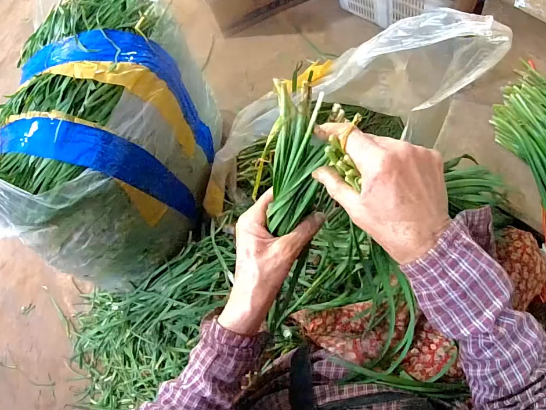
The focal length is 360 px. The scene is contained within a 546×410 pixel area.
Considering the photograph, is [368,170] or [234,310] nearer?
[368,170]

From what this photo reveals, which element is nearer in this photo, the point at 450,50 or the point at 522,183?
the point at 522,183

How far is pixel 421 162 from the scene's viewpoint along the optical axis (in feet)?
0.819

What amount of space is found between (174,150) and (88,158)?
0.187 m

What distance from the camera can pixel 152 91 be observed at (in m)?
0.513

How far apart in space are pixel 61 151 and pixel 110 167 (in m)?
0.077

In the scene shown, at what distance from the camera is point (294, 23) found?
111.0 cm

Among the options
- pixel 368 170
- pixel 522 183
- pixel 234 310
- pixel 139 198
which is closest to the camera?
pixel 368 170

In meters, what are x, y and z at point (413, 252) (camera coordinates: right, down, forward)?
(0.102, 0.035, 0.245)

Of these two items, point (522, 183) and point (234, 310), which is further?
point (522, 183)

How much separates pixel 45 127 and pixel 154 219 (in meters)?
0.255

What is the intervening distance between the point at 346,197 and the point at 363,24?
3.373 ft

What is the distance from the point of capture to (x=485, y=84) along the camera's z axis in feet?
1.596

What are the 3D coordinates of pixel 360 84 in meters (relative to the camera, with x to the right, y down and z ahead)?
(0.215, -0.289, 0.813)

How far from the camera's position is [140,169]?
538mm

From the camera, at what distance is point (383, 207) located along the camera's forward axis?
0.816 feet

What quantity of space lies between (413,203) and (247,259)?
0.165 m

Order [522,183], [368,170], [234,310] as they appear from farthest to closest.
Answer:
[522,183]
[234,310]
[368,170]

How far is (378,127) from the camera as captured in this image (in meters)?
0.903

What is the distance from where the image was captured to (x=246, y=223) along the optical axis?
345 millimetres

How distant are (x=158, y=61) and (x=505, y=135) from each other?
1.795 feet

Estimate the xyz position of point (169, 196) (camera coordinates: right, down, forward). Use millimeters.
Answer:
(-193, -16, 650)

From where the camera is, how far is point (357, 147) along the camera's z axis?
26.1cm
